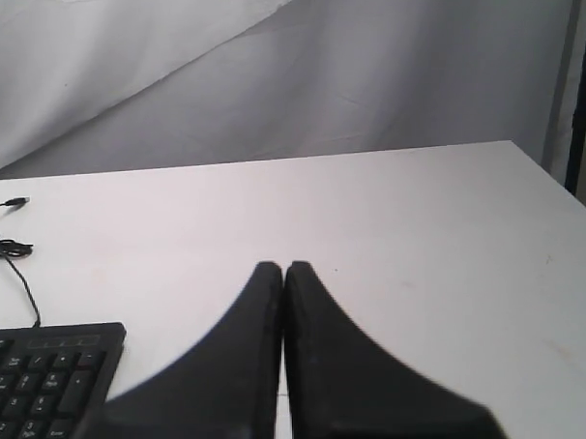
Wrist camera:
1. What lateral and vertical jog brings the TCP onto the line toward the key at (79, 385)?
0.136 metres to the left; 0.173 metres down
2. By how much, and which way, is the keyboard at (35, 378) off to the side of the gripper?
0.172 metres to the left
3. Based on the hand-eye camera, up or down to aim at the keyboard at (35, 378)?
down
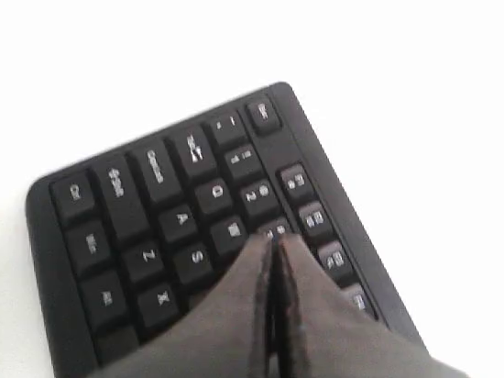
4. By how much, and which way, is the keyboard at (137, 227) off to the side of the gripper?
0.058 metres to the left
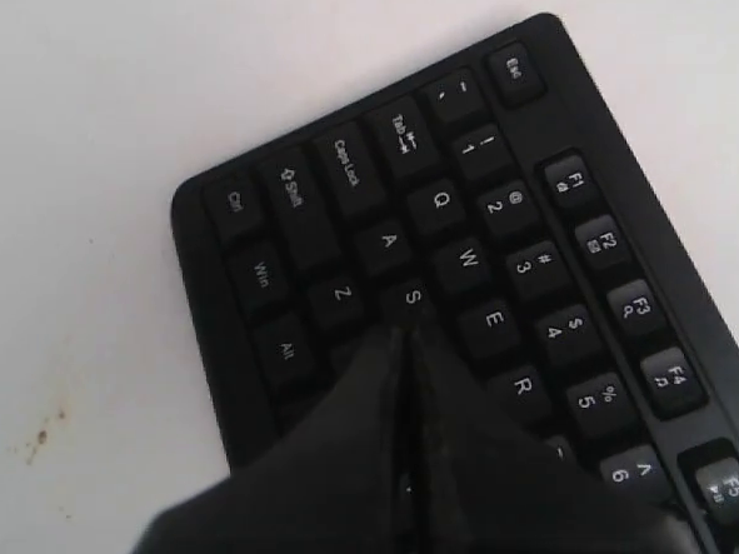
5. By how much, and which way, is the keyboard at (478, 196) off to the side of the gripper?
0.023 metres to the right
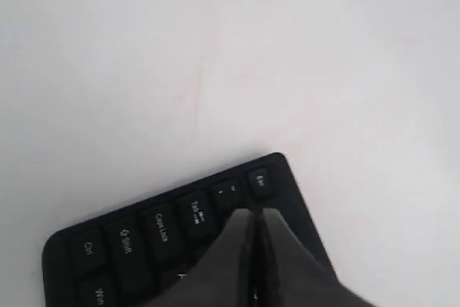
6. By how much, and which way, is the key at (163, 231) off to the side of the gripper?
0.046 metres to the left
